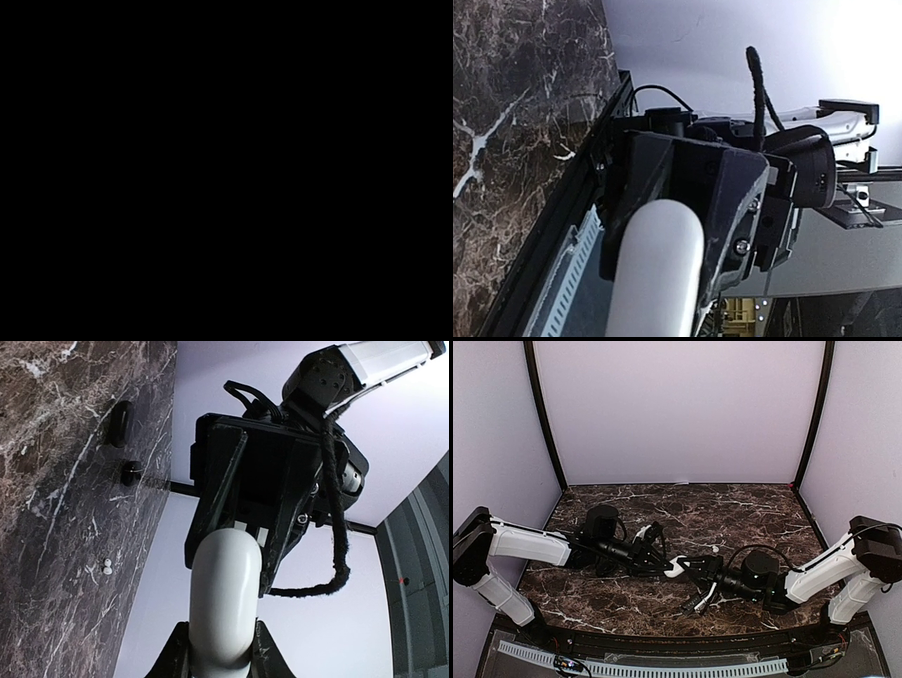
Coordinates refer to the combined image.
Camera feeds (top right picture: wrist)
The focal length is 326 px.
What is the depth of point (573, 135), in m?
0.423
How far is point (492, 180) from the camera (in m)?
0.267
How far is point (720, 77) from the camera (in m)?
0.653
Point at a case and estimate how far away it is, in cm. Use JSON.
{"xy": [651, 293], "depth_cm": 8.0}
